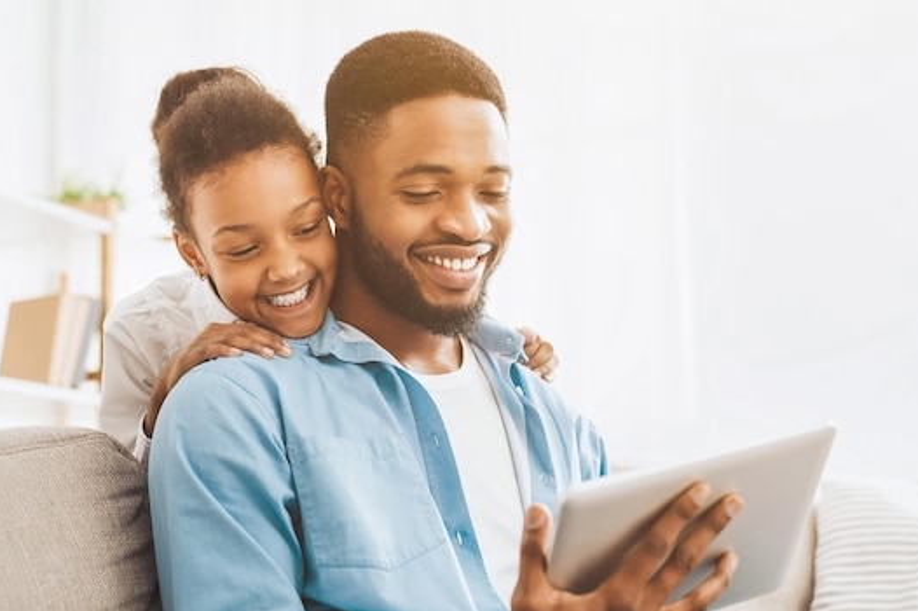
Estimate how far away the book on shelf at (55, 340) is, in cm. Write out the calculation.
Edges: (59, 293), (43, 384)
True size ~ 23.5 cm
Size in the image = sqrt((59 - 43)**2 + (384 - 293)**2) = 92 px
Focal length ~ 1190 px
Distance = focal length * true size / size in the image = 1190 * 23.5 / 92 = 304.0 cm
